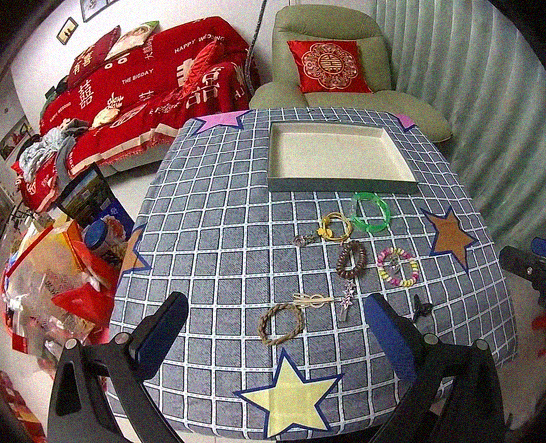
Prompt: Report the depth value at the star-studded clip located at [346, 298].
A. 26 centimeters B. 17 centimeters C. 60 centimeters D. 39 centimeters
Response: A

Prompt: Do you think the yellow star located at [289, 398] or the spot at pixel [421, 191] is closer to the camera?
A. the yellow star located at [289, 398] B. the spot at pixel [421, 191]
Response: A

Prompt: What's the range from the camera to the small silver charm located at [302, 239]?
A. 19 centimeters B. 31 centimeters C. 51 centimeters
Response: B

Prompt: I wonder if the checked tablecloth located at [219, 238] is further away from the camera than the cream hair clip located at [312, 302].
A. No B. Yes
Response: B

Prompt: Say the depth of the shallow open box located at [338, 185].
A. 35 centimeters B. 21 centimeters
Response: A

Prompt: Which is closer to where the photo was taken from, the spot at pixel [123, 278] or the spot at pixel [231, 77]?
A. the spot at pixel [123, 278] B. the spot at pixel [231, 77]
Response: A

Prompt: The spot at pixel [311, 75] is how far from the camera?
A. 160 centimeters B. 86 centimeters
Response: B

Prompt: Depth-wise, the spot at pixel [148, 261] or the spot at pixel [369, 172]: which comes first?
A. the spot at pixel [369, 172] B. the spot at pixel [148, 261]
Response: B

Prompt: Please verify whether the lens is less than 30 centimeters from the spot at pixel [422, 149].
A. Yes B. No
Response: B

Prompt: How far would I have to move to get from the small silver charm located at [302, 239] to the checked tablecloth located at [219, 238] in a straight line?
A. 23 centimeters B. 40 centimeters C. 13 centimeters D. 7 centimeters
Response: C

